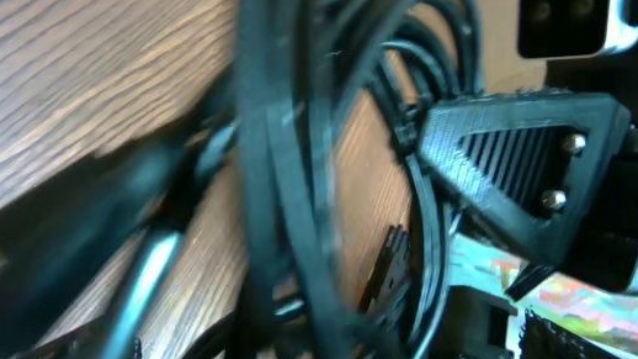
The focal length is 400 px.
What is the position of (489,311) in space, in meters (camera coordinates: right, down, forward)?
(0.169, 0.130, 0.385)

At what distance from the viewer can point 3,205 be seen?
0.26m

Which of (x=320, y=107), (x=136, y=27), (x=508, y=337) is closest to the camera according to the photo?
(x=320, y=107)

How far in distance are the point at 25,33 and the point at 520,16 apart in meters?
0.31

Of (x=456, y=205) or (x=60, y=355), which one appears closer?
(x=60, y=355)

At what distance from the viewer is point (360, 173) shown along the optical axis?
1.785 feet

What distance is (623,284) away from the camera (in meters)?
0.13

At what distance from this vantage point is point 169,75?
1.179 ft

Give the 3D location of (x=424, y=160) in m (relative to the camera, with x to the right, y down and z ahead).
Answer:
(0.032, -0.006, 0.122)

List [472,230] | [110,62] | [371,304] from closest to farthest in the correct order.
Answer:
1. [472,230]
2. [110,62]
3. [371,304]

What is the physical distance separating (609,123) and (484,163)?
53mm

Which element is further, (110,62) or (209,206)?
(209,206)

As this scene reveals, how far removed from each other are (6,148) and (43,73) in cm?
6.0

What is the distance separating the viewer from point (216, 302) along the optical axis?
35.4cm

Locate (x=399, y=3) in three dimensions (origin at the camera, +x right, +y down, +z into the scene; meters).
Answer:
(0.016, -0.034, 0.078)

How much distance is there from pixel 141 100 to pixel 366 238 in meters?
0.32

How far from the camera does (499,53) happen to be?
0.75 metres

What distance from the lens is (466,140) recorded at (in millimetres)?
126

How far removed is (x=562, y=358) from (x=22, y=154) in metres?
0.32

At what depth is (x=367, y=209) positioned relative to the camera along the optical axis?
1.781 ft

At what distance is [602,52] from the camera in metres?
0.16

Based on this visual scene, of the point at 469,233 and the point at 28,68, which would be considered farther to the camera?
the point at 28,68
